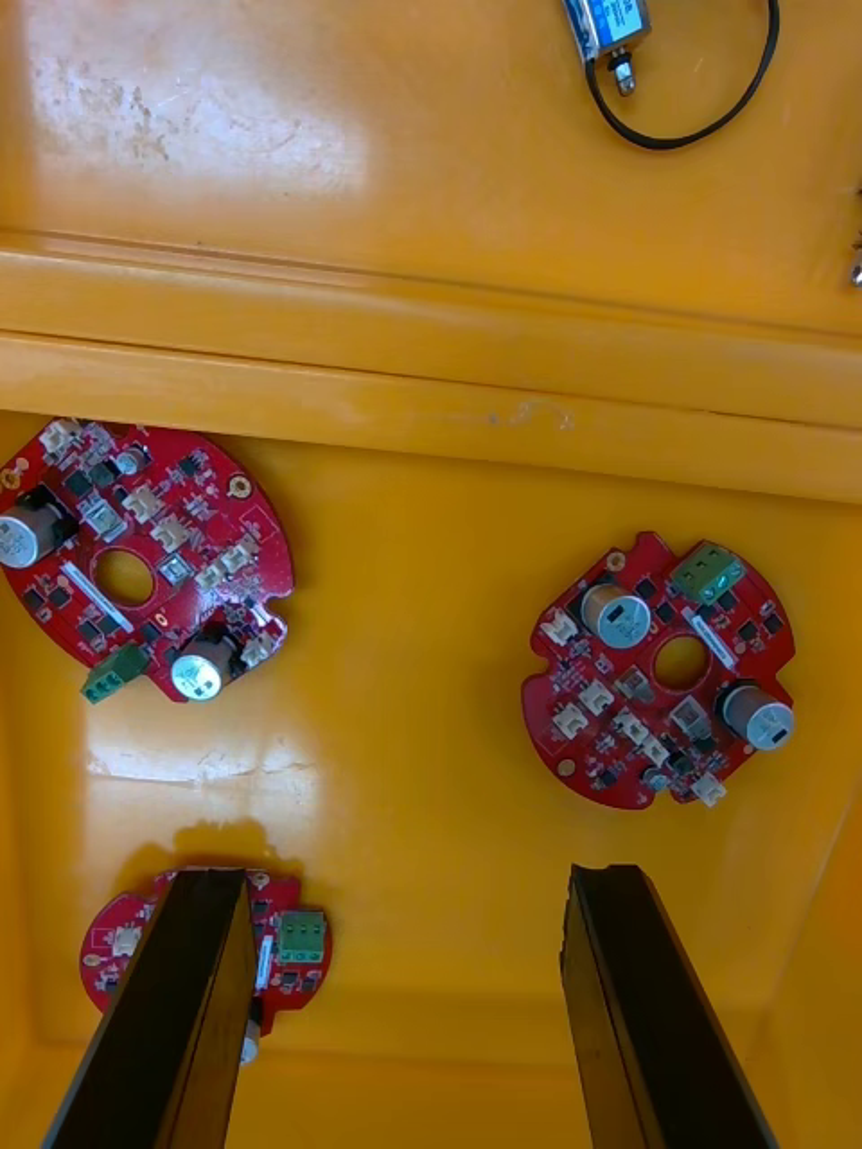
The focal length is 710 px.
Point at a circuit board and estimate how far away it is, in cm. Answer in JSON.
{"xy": [602, 724], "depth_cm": 22.4}
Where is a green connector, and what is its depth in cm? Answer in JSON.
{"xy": [130, 659], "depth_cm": 21.8}
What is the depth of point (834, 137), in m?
0.182
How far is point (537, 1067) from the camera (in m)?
0.298
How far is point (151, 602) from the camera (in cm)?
21.5
